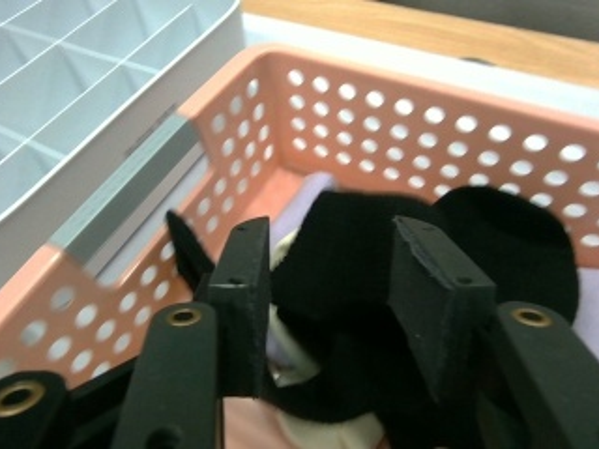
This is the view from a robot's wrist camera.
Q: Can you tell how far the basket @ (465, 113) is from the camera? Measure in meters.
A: The camera is 0.183 meters from the basket @ (465, 113).
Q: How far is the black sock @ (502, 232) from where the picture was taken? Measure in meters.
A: It's roughly 0.203 meters from the lens.
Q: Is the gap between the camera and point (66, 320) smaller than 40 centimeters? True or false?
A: True.
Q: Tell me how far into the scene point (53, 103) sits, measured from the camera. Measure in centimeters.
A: Estimated at 29.1 centimeters.
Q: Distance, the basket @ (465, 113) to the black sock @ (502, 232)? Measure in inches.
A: It comes to 2.5 inches.
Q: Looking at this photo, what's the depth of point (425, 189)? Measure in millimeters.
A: 228 millimeters.
